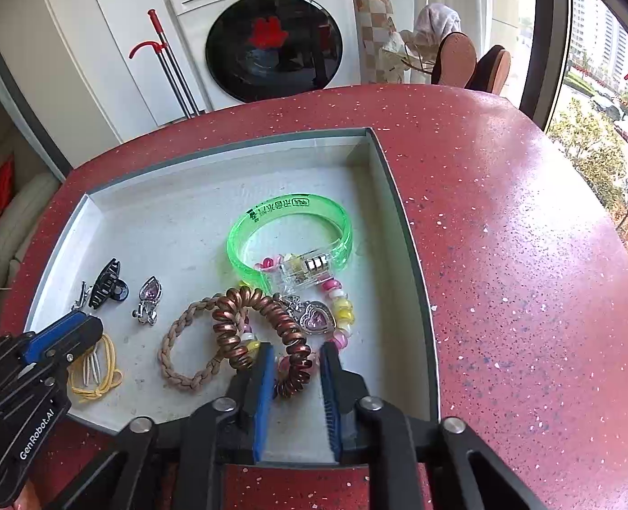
**Estimate depth: the point at x=175, y=355.
A. 14 cm
B. 9 cm
C. 22 cm**
A

**Give me the range from the camera to the point at x=246, y=421.
A. 13 cm
B. 7 cm**
B

**Which is closer: the point at x=202, y=126, the point at x=477, y=303?
A. the point at x=202, y=126
B. the point at x=477, y=303**
B

**Which is at a greater distance from the camera, the point at x=120, y=151 or the point at x=456, y=273?
A. the point at x=456, y=273
B. the point at x=120, y=151**
B

**Estimate depth: the point at x=238, y=65.
A. 83 cm
B. 39 cm**
A

